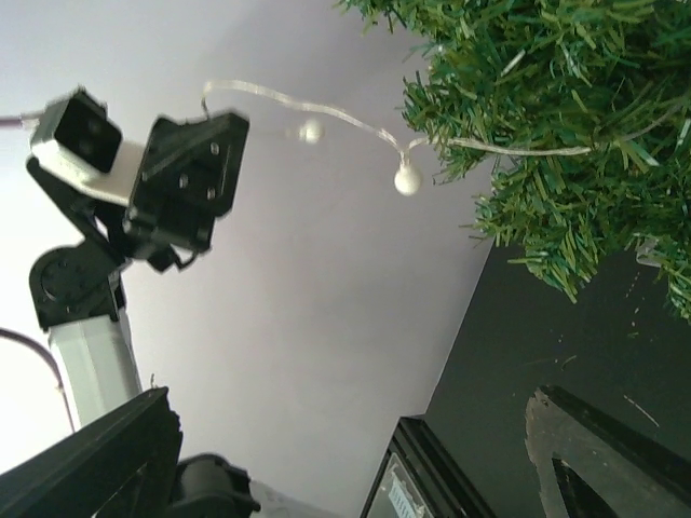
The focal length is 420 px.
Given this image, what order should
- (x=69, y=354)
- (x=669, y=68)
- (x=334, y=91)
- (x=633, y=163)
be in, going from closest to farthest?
(x=669, y=68)
(x=633, y=163)
(x=69, y=354)
(x=334, y=91)

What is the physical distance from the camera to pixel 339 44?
0.629 metres

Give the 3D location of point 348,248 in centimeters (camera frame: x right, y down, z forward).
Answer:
(1.2, -1.9, 70.5)

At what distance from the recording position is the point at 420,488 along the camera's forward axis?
2.282 ft

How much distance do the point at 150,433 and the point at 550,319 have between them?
566 millimetres

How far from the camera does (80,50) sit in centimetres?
54.7

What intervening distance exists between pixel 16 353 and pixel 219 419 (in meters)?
0.321

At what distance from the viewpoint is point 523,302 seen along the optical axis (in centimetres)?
60.5

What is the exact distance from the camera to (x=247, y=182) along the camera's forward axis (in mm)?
642

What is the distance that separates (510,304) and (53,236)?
66.3 centimetres

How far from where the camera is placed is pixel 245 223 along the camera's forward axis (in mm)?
655

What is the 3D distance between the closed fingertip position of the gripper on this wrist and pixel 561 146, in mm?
161

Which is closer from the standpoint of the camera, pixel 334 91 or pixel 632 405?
pixel 632 405

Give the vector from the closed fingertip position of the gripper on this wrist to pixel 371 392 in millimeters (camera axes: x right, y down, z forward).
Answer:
(54, 212, 689)

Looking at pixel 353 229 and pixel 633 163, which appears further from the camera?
pixel 353 229

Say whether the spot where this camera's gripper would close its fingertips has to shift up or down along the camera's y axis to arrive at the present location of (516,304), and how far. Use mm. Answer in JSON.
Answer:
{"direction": "down", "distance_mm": 32}

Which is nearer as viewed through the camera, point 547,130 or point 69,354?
point 547,130

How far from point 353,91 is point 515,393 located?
499 millimetres

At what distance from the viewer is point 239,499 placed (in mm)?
391

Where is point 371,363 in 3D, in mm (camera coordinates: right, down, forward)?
(56, 187, 769)

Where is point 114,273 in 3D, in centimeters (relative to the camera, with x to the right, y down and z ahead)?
(-19.7, 1.1, 36.5)

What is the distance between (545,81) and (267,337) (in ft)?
1.972

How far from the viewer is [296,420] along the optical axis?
759 mm

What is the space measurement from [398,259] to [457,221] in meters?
0.124

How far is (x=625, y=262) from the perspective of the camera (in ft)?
1.557

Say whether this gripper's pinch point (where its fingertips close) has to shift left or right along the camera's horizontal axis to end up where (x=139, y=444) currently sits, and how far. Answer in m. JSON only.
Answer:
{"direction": "left", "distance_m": 0.040}

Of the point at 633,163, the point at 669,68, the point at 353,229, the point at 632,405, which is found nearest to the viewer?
the point at 669,68
